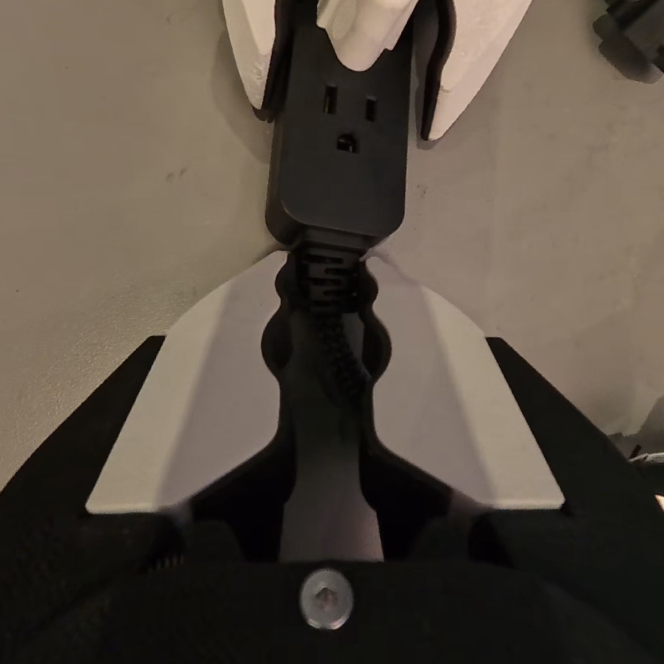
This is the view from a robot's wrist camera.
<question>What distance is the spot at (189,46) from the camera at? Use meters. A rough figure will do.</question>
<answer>0.15 meters</answer>
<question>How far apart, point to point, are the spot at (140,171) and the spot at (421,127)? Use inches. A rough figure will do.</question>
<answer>4 inches</answer>
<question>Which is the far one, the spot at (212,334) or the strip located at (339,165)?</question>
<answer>the strip located at (339,165)</answer>
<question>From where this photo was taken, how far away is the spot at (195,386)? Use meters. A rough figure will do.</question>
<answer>0.08 meters</answer>
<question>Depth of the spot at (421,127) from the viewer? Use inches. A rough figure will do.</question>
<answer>6 inches</answer>
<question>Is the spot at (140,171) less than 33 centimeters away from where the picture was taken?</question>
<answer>yep</answer>
